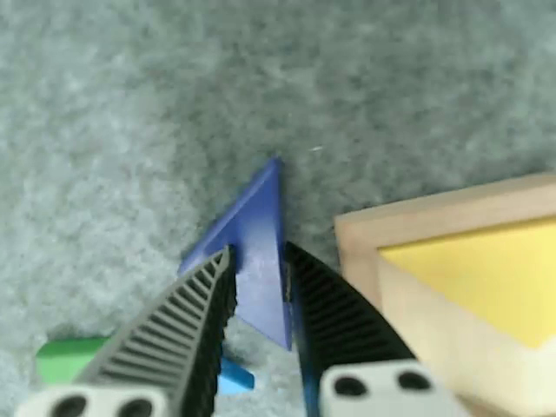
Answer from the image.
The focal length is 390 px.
What is the depth value of the blue triangle seen at (256, 235)? Use a full sentence. Relative to the camera, the blue triangle seen at (256, 235) sits at a depth of 4.6 in.
Which is farther from the spot the photo was taken from, point (369, 330) or point (376, 221)? Use a full sentence. Between point (369, 330) and point (376, 221), the one lying at greater depth is point (376, 221).
From where this photo was taken, how far away is point (254, 94)? Use a full sentence. The estimated depth of point (254, 94) from the camera is 4.3 in.
Compute the norm of the vector from the blue triangle seen at (256, 235) to point (416, 330). Use a full sentence. Measured in 3D, the distance from the blue triangle seen at (256, 235) to point (416, 330) is 2.6 in.
Let me know the depth of point (346, 133). Tell me briefly. Point (346, 133) appears at a camera distance of 4.5 in.
What is the true 3D distance from point (346, 133) to point (81, 143)? Use a full sentence. A straight line from point (346, 133) to point (81, 143) would be 3.0 in long.
Point (512, 84) is how far from the camera? Tell me briefly. Point (512, 84) is at a depth of 4.3 in.
What distance is point (416, 330) from the camera at? Tell me briefly. Point (416, 330) sits 5.3 in from the camera.
